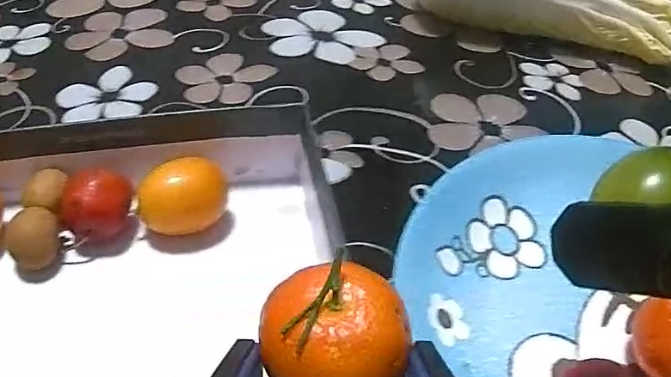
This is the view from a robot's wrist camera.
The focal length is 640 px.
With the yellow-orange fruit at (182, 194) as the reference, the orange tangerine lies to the right in the picture.
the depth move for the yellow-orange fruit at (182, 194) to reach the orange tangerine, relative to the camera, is closer
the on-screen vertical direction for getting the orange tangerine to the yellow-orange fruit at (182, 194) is up
